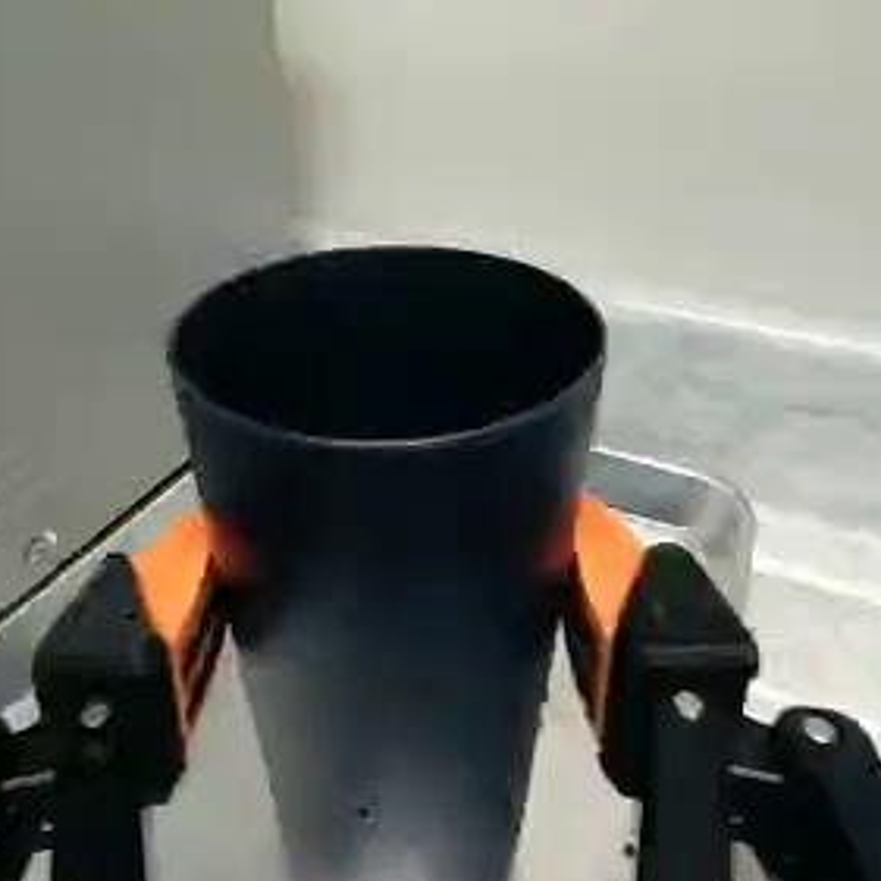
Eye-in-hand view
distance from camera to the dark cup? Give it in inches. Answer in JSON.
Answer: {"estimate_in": 7.5}
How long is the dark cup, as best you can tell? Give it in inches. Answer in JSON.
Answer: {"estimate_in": 6.3}
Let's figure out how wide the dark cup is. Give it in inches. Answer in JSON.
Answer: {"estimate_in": 2.6}
